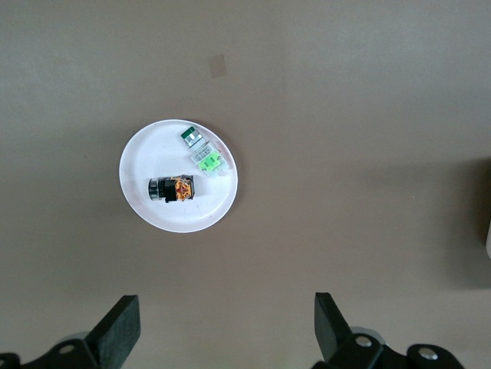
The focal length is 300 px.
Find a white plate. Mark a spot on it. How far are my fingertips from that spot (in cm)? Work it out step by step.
Where the fingertips would meet: pixel (229, 300), depth ~ 16.4 cm
White plate: pixel (156, 153), depth ~ 47.1 cm
Forward = object depth - fingertip depth = 47.1 - 16.4 = 30.7 cm
Right of the fingertips ~ -13.5 cm
Down from the fingertips ~ -11.7 cm
Total distance = sqrt(forward**2 + right**2 + down**2) = sqrt(30.7**2 + (-13.5)**2 + (-11.7)**2) = 35.5 cm
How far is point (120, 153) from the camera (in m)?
0.47
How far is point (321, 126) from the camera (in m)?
0.46
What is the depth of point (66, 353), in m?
0.10
